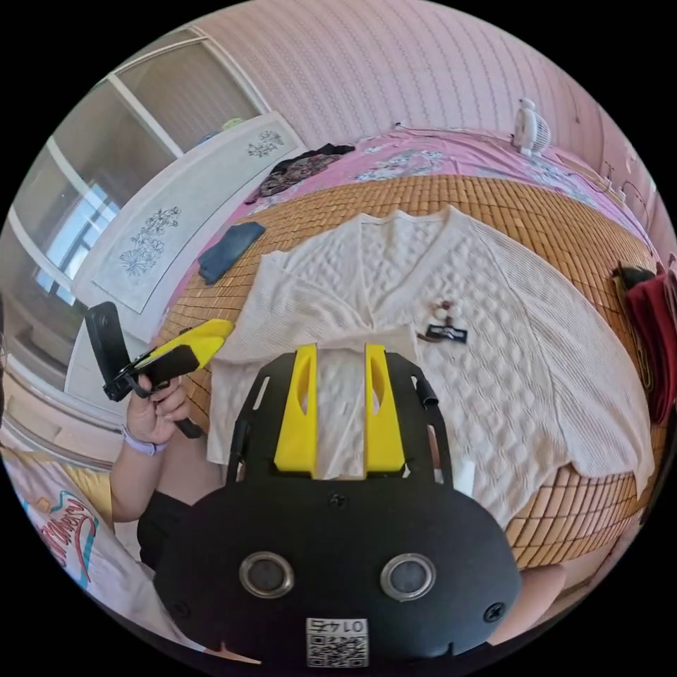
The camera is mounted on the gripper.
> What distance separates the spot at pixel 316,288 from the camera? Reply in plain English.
Estimated at 33.5 centimeters.
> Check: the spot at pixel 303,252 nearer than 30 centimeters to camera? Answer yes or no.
No.
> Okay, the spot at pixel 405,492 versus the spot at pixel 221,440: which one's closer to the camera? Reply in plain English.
The spot at pixel 405,492 is closer.
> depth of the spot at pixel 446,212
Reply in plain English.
Estimated at 30.4 centimeters.
